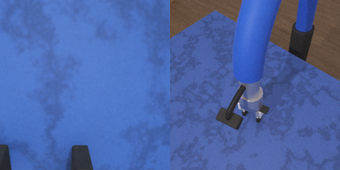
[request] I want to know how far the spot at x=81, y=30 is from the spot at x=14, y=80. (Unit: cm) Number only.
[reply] 4.5
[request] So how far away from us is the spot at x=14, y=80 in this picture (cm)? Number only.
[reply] 11.1
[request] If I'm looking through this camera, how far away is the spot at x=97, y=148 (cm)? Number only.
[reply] 12.7
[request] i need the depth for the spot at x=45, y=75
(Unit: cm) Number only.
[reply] 11.3
